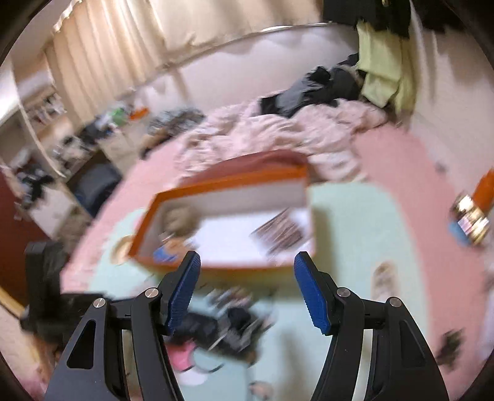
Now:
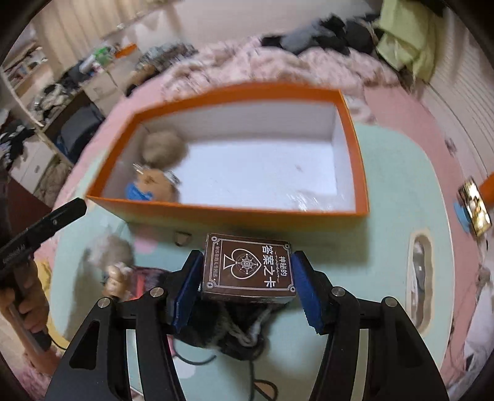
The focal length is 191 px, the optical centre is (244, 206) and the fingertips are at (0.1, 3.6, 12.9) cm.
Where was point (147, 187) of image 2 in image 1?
[172, 251]
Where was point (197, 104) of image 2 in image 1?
[206, 188]
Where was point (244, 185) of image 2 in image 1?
[243, 248]
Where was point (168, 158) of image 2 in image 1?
[187, 228]
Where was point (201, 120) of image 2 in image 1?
[211, 200]
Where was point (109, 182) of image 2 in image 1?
[141, 246]
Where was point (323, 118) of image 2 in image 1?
[297, 192]
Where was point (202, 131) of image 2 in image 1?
[211, 208]
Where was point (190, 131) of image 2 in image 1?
[203, 207]
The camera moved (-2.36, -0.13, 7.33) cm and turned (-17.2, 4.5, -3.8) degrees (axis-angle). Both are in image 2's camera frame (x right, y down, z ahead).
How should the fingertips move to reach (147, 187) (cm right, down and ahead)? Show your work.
In image 1: (172, 251)
Lens distortion: too large to triangulate
Depth by eye ≈ 17.4 cm
Right of the camera ≈ -9.7 cm
Down from the camera ≈ -2.0 cm
Offset = (right, down, depth) − fingertips = (-9.7, -2.0, 17.4) − (0.1, 3.6, 12.9) = (-9.8, -5.6, 4.5) cm
Is that point where the fingertips would close? no
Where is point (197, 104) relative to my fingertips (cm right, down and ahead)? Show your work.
In image 1: (206, 188)
Lens distortion: too large to triangulate
Depth by eye ≈ 17.5 cm
Right of the camera ≈ -5.0 cm
Down from the camera ≈ -10.8 cm
Offset = (right, down, depth) − fingertips = (-5.0, -10.8, 17.5) − (0.1, 3.6, 12.9) = (-5.1, -14.4, 4.6) cm
Is that point where the fingertips would close? no
